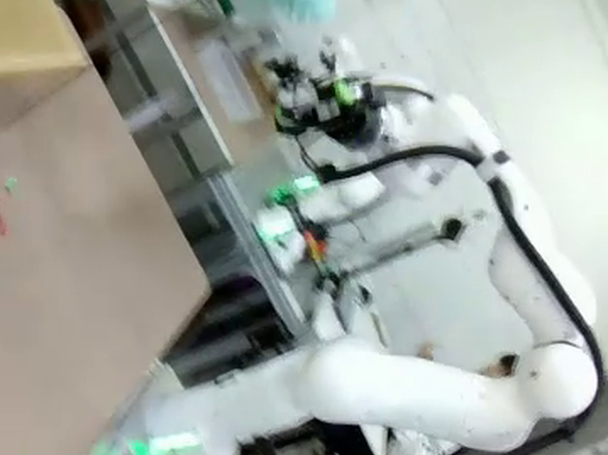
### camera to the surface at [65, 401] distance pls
From the look of it, the surface at [65, 401] is 63.0 cm from the camera.

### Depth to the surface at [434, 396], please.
The distance from the camera to the surface at [434, 396] is 84.8 cm.

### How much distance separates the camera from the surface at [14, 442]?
The surface at [14, 442] has a depth from the camera of 53.1 cm.

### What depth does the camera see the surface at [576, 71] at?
In camera coordinates, the surface at [576, 71] has a depth of 345.0 cm.

